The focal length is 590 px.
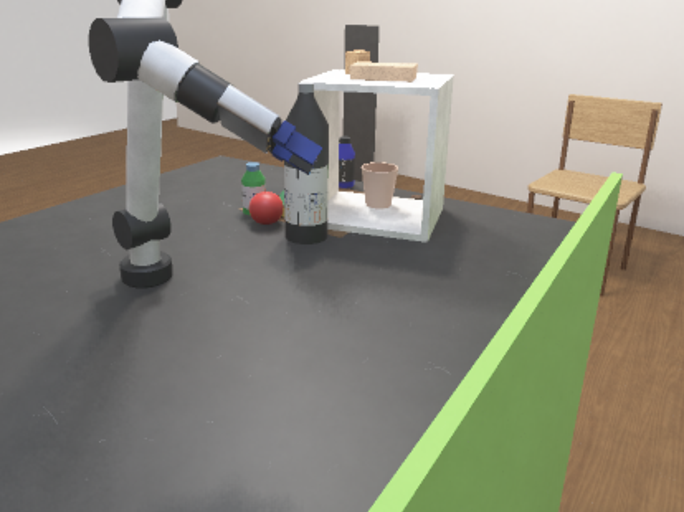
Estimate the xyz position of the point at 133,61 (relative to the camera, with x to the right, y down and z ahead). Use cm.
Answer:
(-22.2, -20.6, 60.5)

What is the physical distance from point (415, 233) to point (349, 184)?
375mm

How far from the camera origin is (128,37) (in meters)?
0.594

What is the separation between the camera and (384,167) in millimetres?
1365

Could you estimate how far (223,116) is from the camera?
63.2cm

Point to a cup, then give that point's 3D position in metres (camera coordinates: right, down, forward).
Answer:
(379, 184), at (0.082, -0.161, 1.305)

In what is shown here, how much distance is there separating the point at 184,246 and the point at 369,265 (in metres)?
0.369

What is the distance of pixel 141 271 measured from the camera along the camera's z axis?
97.7 centimetres

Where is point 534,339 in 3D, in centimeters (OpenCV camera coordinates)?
(23.9, 10.2, 75.5)

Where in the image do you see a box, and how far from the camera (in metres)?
(384, 71), 1.154 metres

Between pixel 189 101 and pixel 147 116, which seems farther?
pixel 147 116

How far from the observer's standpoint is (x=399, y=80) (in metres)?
1.153

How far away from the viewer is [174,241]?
117.8cm

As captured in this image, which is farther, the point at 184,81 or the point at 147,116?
the point at 147,116

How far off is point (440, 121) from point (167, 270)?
590mm

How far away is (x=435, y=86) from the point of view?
3.584ft

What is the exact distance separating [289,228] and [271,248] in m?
0.056

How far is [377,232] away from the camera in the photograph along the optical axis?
1224 mm

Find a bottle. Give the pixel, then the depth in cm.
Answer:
[313, 187], 113.2 cm
